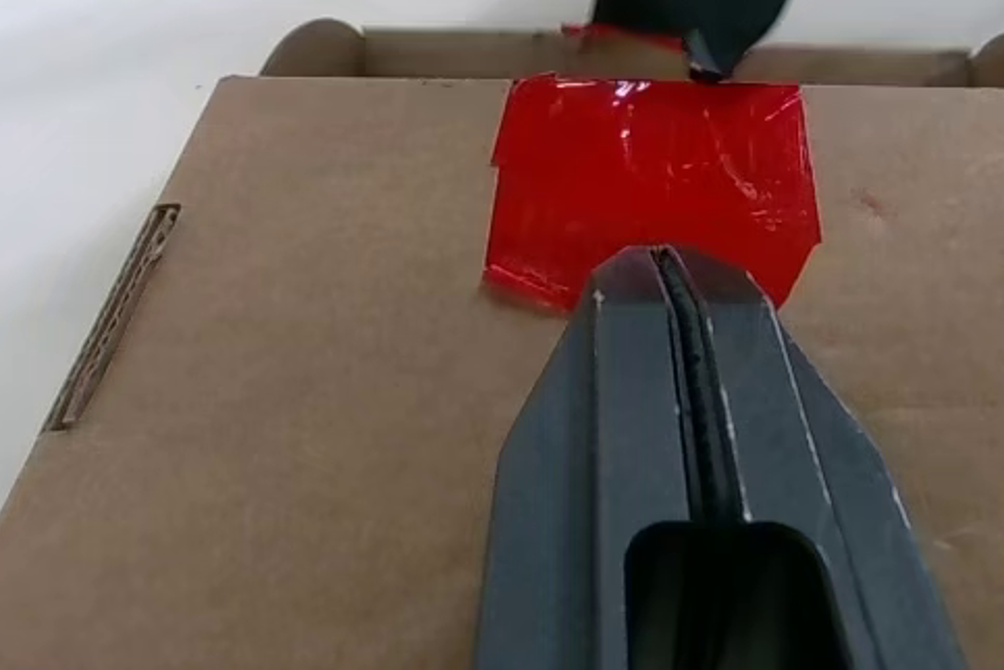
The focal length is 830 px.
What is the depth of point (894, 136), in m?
0.124
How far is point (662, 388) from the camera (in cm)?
6.6
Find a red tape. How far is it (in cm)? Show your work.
Position in the image: (651, 190)
Edge pixels: (495, 192), (815, 203)
Span in pixels = sqrt((815 - 495)^2 + (203 - 192)^2) = 320 px
Physical span: about 4.5 cm
Distance from the camera = focal length * physical span / span in pixels = 830 * 4.5 / 320 = 11.7 cm
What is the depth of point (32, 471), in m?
0.096
